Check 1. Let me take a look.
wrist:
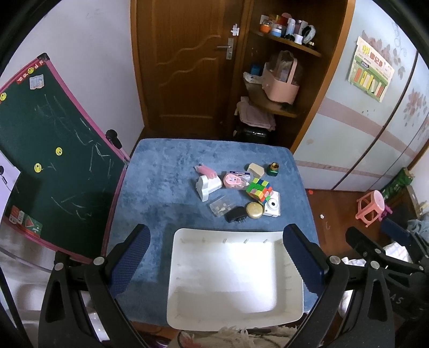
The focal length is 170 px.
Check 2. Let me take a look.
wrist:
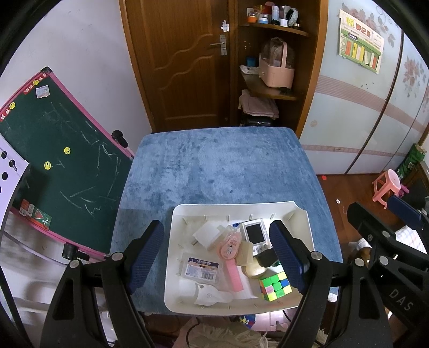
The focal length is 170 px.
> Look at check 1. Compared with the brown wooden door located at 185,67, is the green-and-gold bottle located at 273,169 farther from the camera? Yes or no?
No.
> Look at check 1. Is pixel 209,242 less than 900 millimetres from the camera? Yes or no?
Yes.
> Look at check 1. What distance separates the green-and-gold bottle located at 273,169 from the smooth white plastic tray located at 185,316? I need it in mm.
544 millimetres.
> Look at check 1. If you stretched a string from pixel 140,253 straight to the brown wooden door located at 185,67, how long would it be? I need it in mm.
1399 millimetres.
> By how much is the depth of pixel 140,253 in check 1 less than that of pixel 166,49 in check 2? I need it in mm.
890 millimetres.
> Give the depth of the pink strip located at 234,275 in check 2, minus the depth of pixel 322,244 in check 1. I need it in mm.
-762 millimetres.
